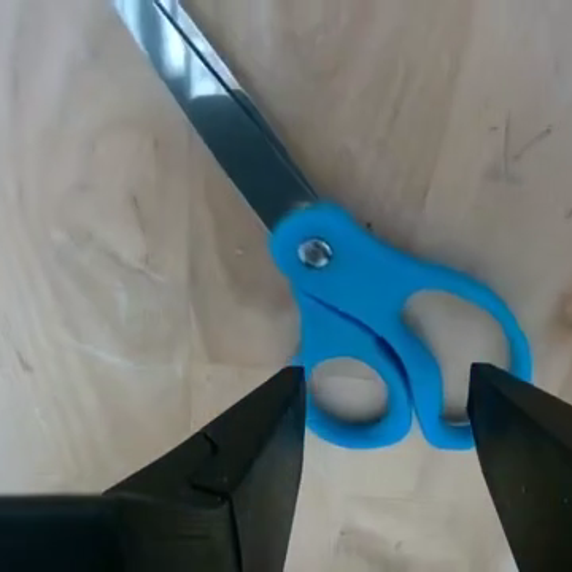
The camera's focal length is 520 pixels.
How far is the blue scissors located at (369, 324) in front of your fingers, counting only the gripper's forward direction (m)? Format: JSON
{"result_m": 0.005}

